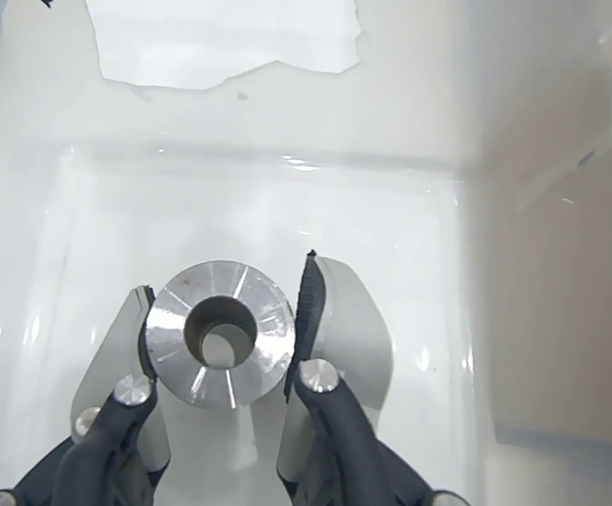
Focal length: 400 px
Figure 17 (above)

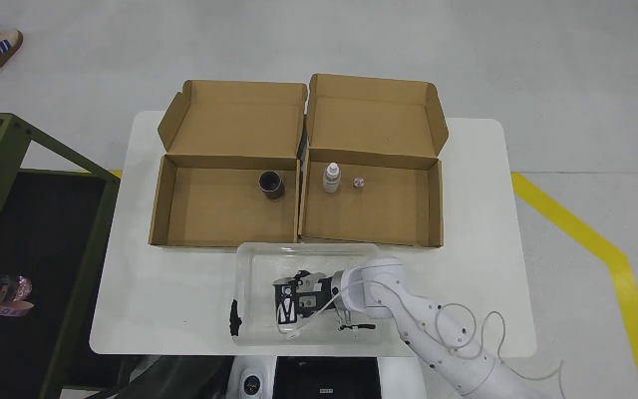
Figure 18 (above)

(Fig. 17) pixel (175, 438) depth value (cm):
13.1
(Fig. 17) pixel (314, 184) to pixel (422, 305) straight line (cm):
6.5
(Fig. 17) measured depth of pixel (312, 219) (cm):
16.4
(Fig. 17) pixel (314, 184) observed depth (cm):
16.9
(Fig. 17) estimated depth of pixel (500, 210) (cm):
16.0
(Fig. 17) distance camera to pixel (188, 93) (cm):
13.5
